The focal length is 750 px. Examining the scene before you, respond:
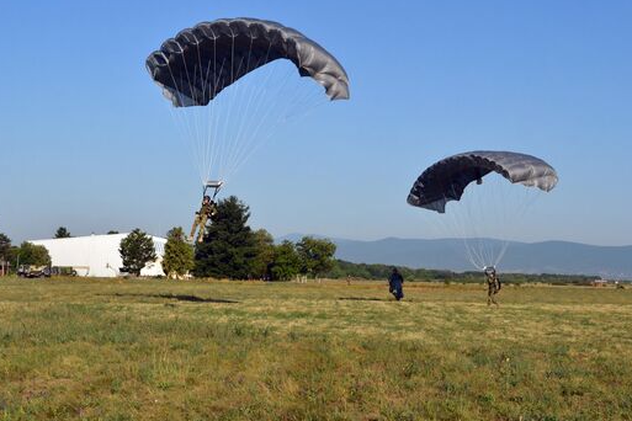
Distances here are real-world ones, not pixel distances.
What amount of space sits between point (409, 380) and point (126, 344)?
709 centimetres

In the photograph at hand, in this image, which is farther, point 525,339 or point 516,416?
point 525,339

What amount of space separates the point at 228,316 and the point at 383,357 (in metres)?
10.8

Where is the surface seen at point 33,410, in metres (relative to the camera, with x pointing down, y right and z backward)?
(3.13, -4.42, -11.81)

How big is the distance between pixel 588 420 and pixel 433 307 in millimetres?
23109

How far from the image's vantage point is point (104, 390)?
43.2ft

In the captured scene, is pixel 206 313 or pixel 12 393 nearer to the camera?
pixel 12 393

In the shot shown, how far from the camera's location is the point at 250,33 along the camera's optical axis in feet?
80.6

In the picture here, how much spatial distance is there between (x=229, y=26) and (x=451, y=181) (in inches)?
597

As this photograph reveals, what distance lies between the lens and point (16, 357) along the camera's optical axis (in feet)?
49.9

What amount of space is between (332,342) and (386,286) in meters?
55.6

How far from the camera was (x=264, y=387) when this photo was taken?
13.2 m

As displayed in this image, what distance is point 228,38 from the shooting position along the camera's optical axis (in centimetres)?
2519

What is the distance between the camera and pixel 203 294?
42431 mm

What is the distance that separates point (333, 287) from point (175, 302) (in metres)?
31.2

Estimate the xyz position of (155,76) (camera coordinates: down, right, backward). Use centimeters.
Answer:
(-488, -585, -2758)

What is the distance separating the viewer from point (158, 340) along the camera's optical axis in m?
17.5

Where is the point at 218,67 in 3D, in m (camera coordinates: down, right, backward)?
(-5.16, -3.50, -27.16)

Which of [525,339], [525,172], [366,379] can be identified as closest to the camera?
[366,379]

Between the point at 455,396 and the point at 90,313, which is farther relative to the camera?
the point at 90,313

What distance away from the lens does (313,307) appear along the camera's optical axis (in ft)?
104

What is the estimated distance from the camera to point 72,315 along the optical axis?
24.3 metres

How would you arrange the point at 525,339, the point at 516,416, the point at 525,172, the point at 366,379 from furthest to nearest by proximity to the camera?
1. the point at 525,172
2. the point at 525,339
3. the point at 366,379
4. the point at 516,416
